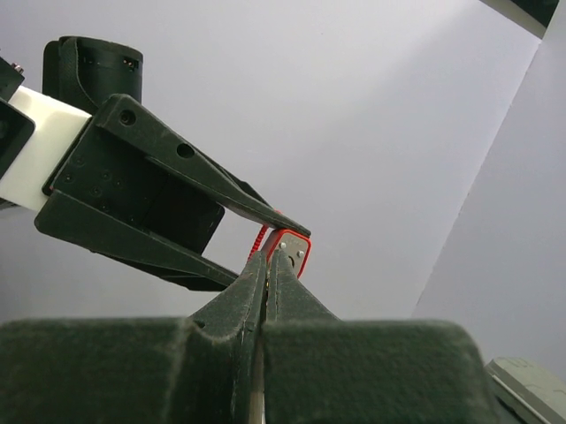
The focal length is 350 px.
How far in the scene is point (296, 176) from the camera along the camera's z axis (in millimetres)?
681

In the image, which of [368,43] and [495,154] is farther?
[495,154]

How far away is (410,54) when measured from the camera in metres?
0.667

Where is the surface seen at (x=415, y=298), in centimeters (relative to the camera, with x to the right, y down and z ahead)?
(34.4, 22.3, 91.6)

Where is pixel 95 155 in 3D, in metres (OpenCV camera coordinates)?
(-0.099, -0.031, 0.180)

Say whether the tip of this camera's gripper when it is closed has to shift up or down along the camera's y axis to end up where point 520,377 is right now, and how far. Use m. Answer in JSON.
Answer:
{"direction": "down", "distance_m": 0.206}

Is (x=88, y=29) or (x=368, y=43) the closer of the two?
(x=88, y=29)

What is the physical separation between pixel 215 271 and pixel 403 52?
0.646m

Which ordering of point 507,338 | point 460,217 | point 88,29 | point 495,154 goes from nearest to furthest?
1. point 88,29
2. point 507,338
3. point 495,154
4. point 460,217

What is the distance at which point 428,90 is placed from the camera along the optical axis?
2.314 feet

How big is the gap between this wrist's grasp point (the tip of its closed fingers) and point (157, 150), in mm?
87

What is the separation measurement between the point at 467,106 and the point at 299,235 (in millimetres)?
729

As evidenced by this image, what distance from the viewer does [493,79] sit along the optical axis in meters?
0.743

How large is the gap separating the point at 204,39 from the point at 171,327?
2.005 feet

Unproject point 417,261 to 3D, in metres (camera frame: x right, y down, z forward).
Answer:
(0.332, 0.118, 0.868)

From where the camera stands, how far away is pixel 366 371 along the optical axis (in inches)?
1.21

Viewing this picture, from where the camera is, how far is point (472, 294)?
785 mm

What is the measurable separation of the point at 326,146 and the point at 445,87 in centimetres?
28.5

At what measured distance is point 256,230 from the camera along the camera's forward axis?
0.690 meters

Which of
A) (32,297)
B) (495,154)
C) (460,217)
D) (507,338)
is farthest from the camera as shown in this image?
(460,217)

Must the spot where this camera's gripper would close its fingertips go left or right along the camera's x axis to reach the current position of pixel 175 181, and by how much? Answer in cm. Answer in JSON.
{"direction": "left", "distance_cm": 6.1}

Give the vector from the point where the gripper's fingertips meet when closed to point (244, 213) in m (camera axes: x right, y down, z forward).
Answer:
(-0.016, -0.020, 0.044)

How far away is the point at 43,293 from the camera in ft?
1.982

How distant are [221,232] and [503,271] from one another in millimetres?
597

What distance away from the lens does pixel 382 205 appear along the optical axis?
2.529 feet

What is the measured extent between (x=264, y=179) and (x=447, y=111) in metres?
0.423

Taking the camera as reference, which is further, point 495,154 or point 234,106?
point 495,154
